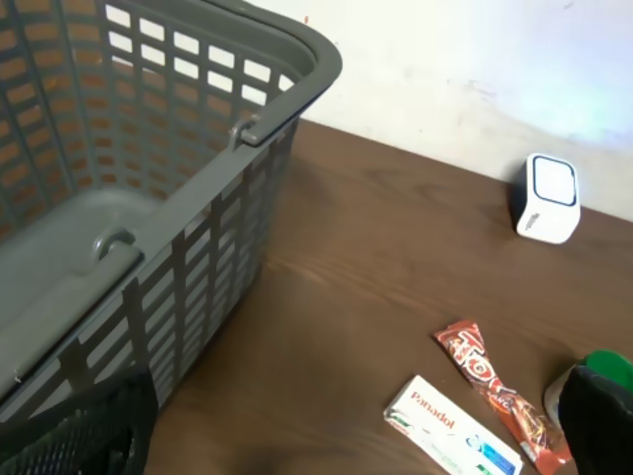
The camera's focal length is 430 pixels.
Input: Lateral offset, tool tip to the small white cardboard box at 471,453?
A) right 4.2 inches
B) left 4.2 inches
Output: A) right 4.2 inches
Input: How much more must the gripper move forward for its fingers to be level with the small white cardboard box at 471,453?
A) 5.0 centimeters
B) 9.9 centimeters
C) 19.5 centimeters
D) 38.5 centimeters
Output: C) 19.5 centimeters
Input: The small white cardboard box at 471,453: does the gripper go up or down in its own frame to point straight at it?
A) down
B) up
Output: A) down
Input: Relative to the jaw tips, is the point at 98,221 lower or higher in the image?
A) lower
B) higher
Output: B) higher
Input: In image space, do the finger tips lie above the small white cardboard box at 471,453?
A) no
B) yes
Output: B) yes
